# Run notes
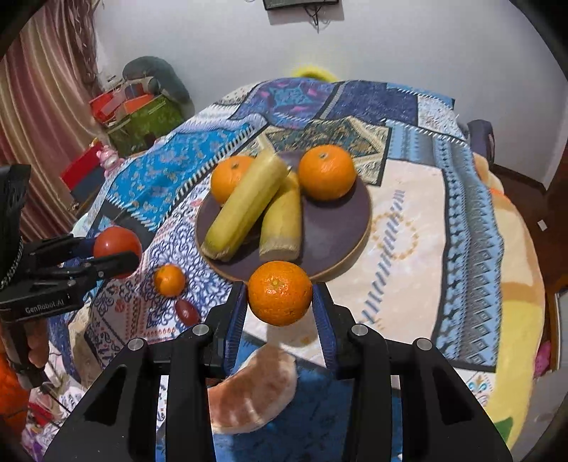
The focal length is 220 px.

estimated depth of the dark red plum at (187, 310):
0.177 m
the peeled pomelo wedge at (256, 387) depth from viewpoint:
0.124 m
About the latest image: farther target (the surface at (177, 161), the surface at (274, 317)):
The surface at (177, 161)
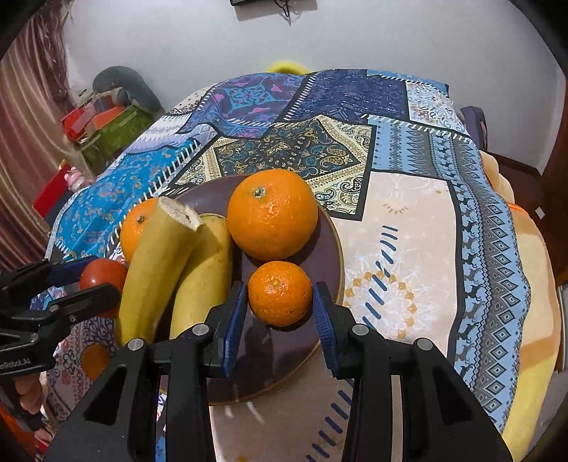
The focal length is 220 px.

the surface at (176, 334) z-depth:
0.108 m
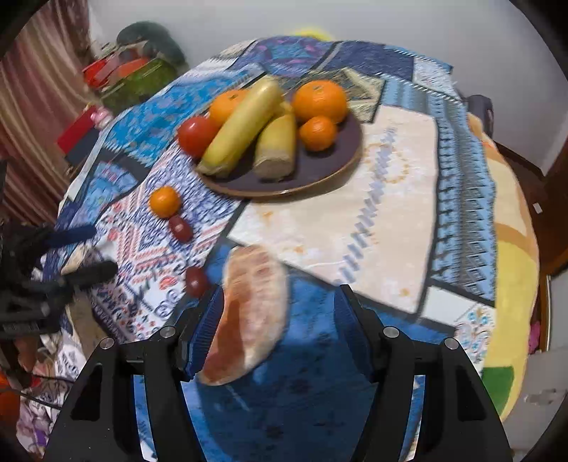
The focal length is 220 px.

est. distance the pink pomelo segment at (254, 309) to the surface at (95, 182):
0.314 m
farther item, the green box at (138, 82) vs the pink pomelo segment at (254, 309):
The green box
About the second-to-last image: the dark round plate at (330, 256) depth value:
0.138 m
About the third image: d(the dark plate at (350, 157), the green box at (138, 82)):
1.514 m
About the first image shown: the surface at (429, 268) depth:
0.174 m
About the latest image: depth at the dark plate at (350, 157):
0.186 m
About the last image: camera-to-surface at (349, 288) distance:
0.112 m
